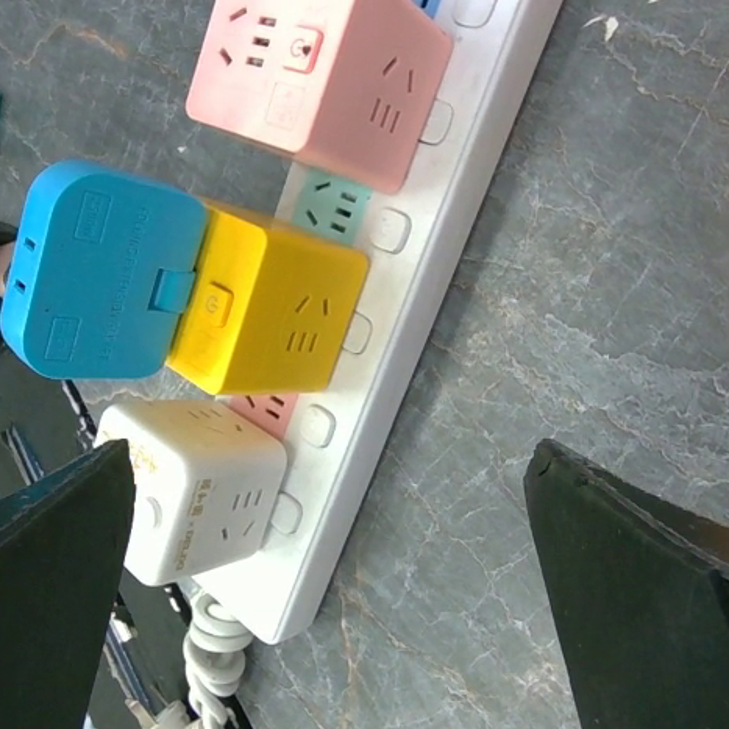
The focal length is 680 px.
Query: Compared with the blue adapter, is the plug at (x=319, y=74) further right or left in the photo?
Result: right
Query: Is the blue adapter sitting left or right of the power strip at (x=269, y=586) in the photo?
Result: left
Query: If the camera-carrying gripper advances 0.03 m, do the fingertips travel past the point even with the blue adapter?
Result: no
